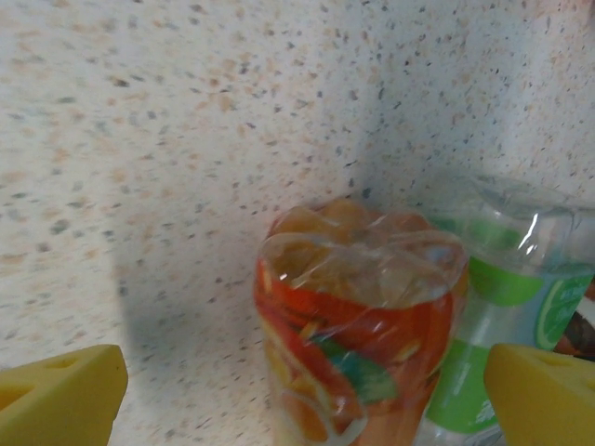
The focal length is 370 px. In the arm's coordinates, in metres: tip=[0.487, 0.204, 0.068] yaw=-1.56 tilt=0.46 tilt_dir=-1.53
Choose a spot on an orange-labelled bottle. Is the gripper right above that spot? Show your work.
Orange-labelled bottle: pixel (358, 317)
Where the gripper would land: (302, 358)
Offset right in the image ≈ 0.011 m
Offset up in the image ≈ 0.015 m
Image right, in the arm's axes = (cos(yaw), sin(yaw)) = (cos(-1.56), sin(-1.56)) = (0.011, -1.000)
Image up, in the arm's axes = (-sin(yaw), cos(yaw)) = (1.000, 0.011)
Move = offset right × image right + offset up × image up = 0.011 × (0.011, -1.000) + 0.015 × (1.000, 0.011) = (0.015, -0.011) m
Goal = tip + move = (0.487, 0.204) + (0.015, -0.011) = (0.502, 0.193) m
Length of the move = √(0.015² + (-0.011)²) = 0.019 m
Lined up (within 0.02 m)? 0.019 < 0.02, so yes
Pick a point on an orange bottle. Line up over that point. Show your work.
Orange bottle: pixel (358, 354)
Where the gripper would land: (302, 358)
Offset right in the image ≈ 0.011 m
Offset up in the image ≈ 0.005 m
Image right, in the arm's axes = (cos(yaw), sin(yaw)) = (cos(-1.56), sin(-1.56)) = (0.011, -1.000)
Image up, in the arm's axes = (-sin(yaw), cos(yaw)) = (1.000, 0.011)
Move = offset right × image right + offset up × image up = 0.011 × (0.011, -1.000) + 0.005 × (1.000, 0.011) = (0.005, -0.011) m
Goal = tip + move = (0.487, 0.204) + (0.005, -0.011) = (0.492, 0.193) m
Length of the move = √(0.005² + (-0.011)²) = 0.012 m
Already lined up (within 0.02 m)? 0.012 < 0.02, so yes
